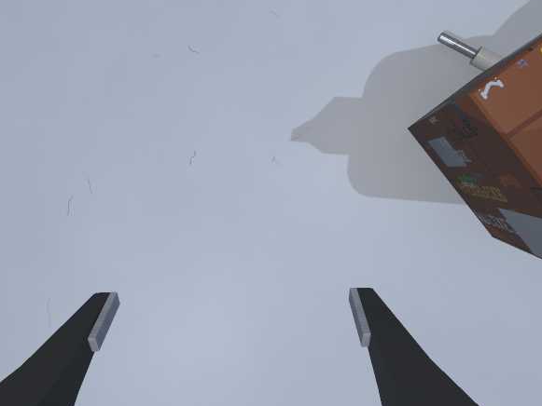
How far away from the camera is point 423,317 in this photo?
0.198 m

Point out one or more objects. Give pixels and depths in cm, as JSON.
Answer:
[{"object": "plug", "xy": [476, 56], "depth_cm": 17.7}, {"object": "box", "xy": [506, 146], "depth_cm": 10.4}]

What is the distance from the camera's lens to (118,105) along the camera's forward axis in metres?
0.214

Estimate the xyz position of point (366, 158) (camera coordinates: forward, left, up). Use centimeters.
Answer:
(19.6, -4.6, 2.2)

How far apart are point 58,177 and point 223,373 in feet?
0.477

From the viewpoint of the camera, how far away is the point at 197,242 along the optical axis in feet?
0.701

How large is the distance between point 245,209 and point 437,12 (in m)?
0.129

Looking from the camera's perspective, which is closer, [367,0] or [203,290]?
[367,0]

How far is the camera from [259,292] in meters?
0.210

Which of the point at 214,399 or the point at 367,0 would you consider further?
the point at 214,399

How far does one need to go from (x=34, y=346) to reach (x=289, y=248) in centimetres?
17.0

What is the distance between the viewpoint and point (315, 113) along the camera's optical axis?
0.198 metres

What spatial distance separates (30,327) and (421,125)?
244 millimetres

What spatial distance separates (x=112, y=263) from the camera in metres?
0.223

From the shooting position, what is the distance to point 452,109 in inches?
4.70

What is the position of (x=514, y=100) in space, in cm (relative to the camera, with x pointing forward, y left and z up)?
(10.0, -6.0, 2.6)

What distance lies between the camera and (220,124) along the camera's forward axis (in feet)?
0.676
